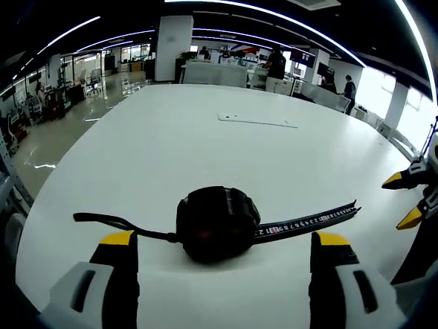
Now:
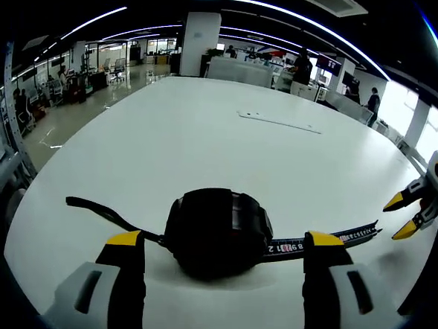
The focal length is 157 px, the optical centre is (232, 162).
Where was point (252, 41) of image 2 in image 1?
[225, 40]
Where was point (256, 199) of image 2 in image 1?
[243, 191]
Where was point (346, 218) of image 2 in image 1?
[326, 201]
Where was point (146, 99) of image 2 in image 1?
[129, 111]
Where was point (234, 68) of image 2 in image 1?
[209, 69]
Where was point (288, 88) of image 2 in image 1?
[263, 85]
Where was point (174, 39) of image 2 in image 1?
[147, 45]
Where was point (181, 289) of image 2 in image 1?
[192, 275]
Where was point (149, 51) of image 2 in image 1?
[123, 59]
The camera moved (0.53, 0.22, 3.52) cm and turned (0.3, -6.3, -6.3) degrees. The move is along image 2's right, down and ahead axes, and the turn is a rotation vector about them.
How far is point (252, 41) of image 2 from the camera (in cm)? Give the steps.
In image 1: (225, 40)
Lens distortion: too large to triangulate
Depth by eye ≈ 478.1 cm
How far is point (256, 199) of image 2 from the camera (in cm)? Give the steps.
In image 1: (243, 191)
Lens distortion: small
Corrected for the turn = (243, 191) rotated by (-0.3, 6.3, 6.3) degrees = (257, 194)
Parallax in y = 194 - 199 = -5 px, too small to triangulate
Depth by eye ≈ 21.6 cm
